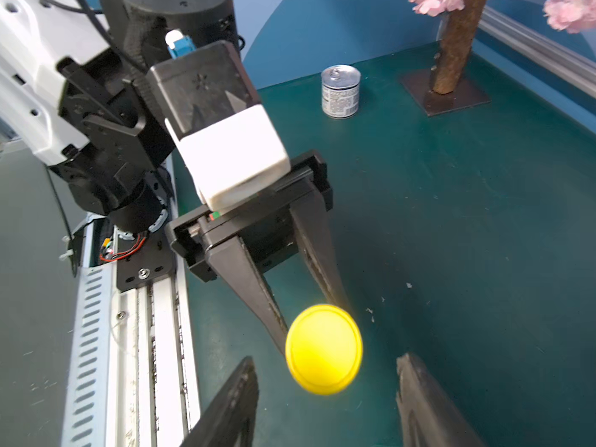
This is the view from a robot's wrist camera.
Does the TCP fall short of the yellow lid after 0.05 metres along its heading? No.
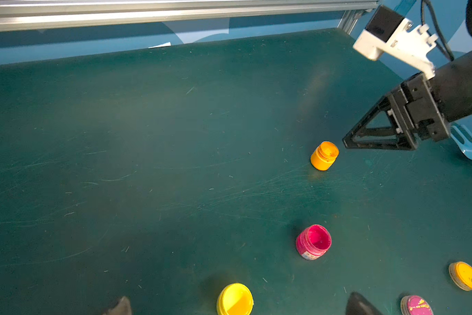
Does the TCP fall short of the orange-yellow lid at pixel [465, 272] after 0.2 metres along its heading? No.
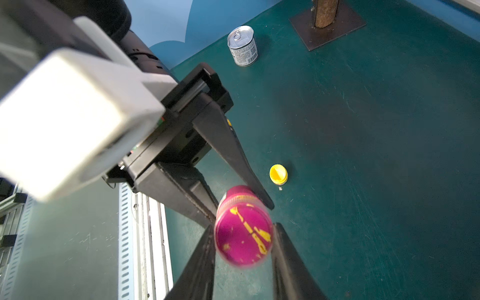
Does the TCP fall short of the tin can at pixel [242, 45] after 0.7 metres along its heading? No.
